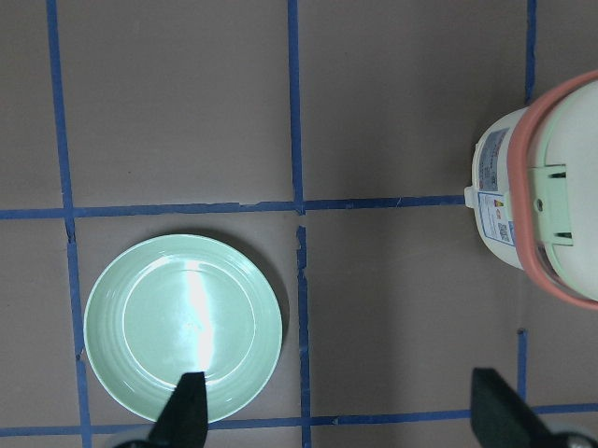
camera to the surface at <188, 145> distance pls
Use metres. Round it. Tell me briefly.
From the viewpoint of this photo, the surface at <188, 145> is 0.45 m away.
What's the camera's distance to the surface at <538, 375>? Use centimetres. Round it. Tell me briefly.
The range from the camera to the surface at <538, 375> is 49 cm.
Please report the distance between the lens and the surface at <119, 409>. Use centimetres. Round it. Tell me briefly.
Seen from the camera, the surface at <119, 409> lies at a depth of 48 cm.
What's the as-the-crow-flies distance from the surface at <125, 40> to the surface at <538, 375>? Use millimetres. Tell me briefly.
Between the surface at <125, 40> and the surface at <538, 375>, the distance is 576 mm.
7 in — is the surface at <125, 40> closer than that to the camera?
no
